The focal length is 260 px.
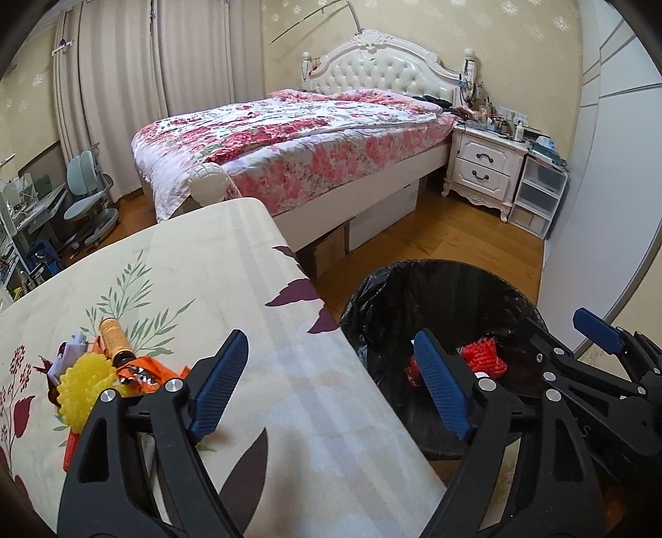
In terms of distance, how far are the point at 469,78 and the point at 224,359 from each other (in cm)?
219.8

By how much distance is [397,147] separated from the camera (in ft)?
3.400

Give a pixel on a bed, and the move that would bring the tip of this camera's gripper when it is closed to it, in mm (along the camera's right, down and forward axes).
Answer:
(301, 138), offset (-95, -431, 582)

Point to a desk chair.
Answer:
(87, 195)

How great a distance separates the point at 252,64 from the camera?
7.460 feet

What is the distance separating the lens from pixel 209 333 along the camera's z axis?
0.596 ft

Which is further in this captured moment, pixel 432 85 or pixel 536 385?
pixel 432 85

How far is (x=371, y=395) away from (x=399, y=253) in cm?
115.6

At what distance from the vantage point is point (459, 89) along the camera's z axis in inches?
57.05

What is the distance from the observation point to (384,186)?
3.674ft

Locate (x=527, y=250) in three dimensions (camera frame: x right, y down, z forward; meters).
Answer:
(1.216, -0.105, 1.253)

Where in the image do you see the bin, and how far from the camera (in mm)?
(434,289), 346 mm

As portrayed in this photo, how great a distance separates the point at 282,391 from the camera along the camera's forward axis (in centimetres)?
15.2

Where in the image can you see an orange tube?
[115, 339]

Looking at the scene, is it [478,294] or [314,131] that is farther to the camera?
[314,131]

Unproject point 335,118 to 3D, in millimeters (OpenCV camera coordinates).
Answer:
(14, -568, 861)

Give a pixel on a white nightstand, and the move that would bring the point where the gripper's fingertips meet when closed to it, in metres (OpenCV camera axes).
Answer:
[483,165], offset (1.006, -0.708, 1.253)

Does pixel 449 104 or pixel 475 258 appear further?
pixel 449 104

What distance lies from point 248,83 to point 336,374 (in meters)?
3.362

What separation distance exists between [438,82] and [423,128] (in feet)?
3.051

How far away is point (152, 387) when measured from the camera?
10.4 cm

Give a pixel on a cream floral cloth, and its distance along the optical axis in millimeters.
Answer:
(248, 289), 219 millimeters

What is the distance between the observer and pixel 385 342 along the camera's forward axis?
1.095 ft
